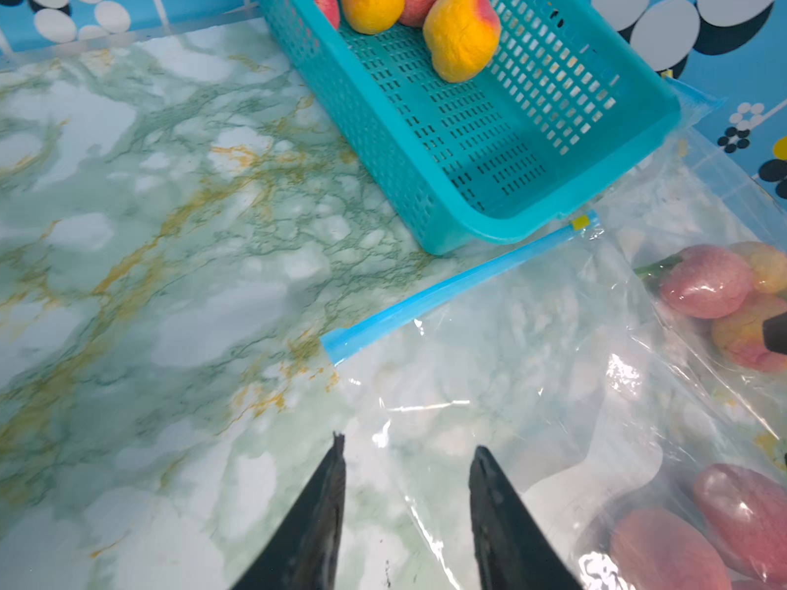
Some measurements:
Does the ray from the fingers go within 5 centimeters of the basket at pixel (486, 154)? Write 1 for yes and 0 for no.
0

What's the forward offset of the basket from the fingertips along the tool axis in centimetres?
29.8

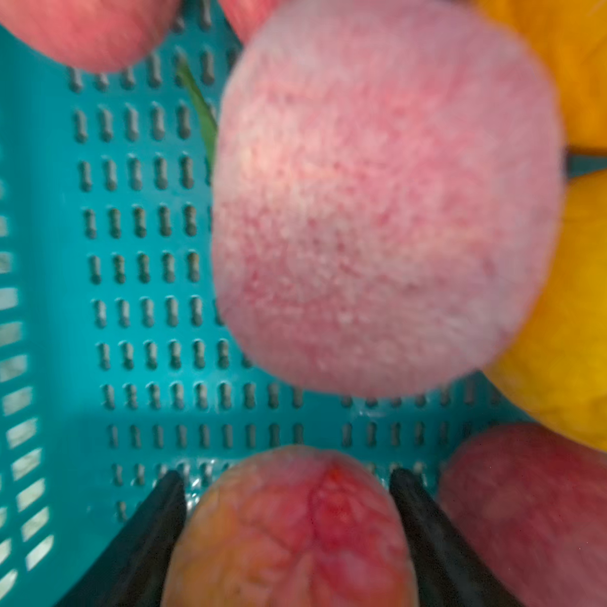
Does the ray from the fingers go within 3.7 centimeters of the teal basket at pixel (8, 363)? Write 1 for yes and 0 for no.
0

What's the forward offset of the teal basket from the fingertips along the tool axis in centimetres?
2.3

